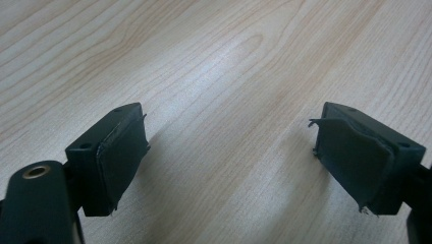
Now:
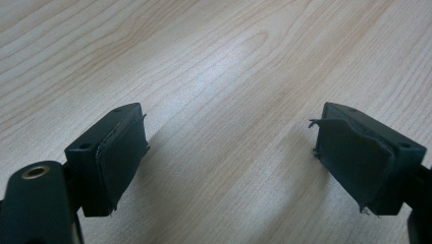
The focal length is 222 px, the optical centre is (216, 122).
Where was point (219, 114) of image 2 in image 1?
[217, 120]
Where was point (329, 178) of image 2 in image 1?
[330, 181]
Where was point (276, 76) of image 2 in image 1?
[273, 79]
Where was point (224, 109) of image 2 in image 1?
[222, 114]
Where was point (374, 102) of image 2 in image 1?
[371, 102]
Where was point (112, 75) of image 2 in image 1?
[106, 84]
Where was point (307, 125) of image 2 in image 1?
[306, 126]
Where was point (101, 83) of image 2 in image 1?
[95, 92]
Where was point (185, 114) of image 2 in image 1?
[183, 121]
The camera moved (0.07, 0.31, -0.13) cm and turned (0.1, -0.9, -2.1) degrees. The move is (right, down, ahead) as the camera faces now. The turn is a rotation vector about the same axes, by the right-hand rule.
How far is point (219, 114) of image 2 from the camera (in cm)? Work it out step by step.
In image 1: (217, 120)
Lens distortion: small
With the camera's turn undone = (217, 120) rotated by (-0.1, 0.9, 2.1) degrees = (221, 120)
Disparity in y = 120 - 114 = 6 px, too small to triangulate
Estimated depth ≈ 11.2 cm
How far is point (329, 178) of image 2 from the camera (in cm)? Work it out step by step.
In image 1: (330, 181)
Lens distortion: small
With the camera's turn undone = (330, 181) rotated by (-0.1, 0.9, 2.1) degrees = (332, 186)
Disparity in y = 186 - 178 = 8 px, too small to triangulate
Estimated depth ≈ 10.0 cm
